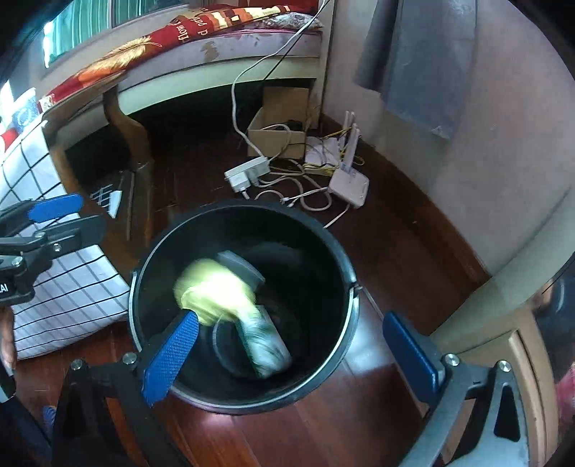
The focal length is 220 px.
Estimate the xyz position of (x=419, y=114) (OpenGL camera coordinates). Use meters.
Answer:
(0.254, 0.260, -0.316)

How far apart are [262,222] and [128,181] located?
57.7cm

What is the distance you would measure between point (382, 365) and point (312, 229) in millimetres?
337

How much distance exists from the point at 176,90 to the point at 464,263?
1.07 m

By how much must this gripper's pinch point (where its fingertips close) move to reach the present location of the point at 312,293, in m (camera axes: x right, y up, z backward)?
(0.033, -0.032, -0.197)

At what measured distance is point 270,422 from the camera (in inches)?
12.33

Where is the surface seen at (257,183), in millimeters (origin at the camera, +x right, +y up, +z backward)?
(-96, 196, -646)

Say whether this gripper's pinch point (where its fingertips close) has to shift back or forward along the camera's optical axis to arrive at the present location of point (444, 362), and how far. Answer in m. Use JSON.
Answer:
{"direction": "back", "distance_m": 0.068}

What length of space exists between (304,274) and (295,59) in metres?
0.82

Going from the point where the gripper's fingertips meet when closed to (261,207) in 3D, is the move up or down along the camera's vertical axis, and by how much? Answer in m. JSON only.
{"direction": "up", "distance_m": 0.088}

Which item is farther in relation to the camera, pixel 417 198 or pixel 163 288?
pixel 417 198

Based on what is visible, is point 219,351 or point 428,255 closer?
point 219,351

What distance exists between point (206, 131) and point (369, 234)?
2.850 ft

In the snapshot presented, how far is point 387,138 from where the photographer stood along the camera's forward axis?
2.060 ft

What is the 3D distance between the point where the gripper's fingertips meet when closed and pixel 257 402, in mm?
92

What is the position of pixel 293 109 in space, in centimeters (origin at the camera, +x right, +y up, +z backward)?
(1.8, 58.6, -80.4)

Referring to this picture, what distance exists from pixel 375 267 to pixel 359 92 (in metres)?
0.63

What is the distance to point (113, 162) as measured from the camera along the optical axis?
57.6 centimetres

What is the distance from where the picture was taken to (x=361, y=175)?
66.7 centimetres

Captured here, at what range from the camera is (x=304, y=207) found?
0.61 metres

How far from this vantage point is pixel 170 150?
803mm

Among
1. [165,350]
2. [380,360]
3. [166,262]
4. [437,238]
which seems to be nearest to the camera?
[165,350]

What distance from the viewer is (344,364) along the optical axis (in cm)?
38.5

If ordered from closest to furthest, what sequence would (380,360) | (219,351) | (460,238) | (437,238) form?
(219,351) → (380,360) → (460,238) → (437,238)

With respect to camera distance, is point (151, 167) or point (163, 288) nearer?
point (163, 288)

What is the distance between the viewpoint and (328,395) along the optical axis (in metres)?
0.35

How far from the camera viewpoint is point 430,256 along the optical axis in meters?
0.54
